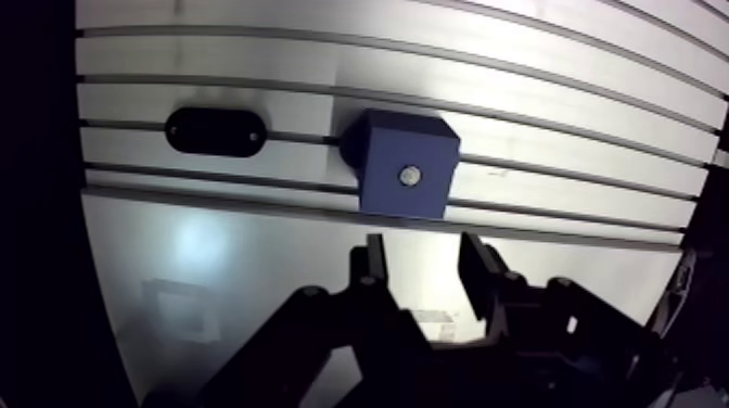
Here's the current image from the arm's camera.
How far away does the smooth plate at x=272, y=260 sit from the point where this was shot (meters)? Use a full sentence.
Along the camera's viewing axis, the smooth plate at x=272, y=260 is 0.448 m out.
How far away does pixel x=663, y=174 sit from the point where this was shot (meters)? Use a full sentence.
Along the camera's viewing axis, pixel x=663, y=174 is 0.416 m out.
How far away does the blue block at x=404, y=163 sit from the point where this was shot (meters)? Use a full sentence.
Along the camera's viewing axis, the blue block at x=404, y=163 is 0.338 m out.
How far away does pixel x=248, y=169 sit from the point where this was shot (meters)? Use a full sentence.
Along the camera's viewing axis, pixel x=248, y=169 is 0.413 m out.
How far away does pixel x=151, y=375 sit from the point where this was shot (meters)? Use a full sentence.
Along the camera's viewing axis, pixel x=151, y=375 is 0.537 m out.
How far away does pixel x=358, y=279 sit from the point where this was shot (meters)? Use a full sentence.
Along the camera's viewing axis, pixel x=358, y=279 is 0.137 m out.
